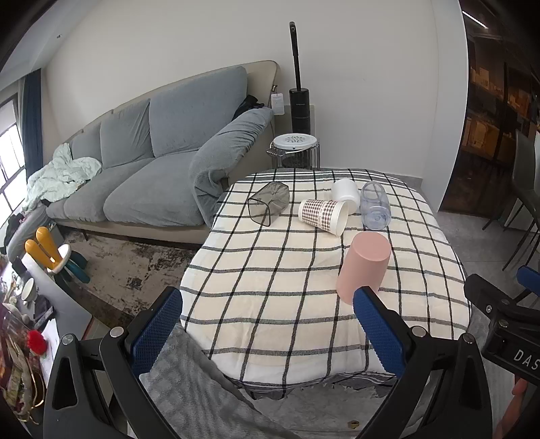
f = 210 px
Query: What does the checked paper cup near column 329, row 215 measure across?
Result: 5.9cm.
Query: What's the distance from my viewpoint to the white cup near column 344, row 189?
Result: 44.2cm.
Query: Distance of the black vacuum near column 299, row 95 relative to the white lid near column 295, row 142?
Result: 43.8cm.
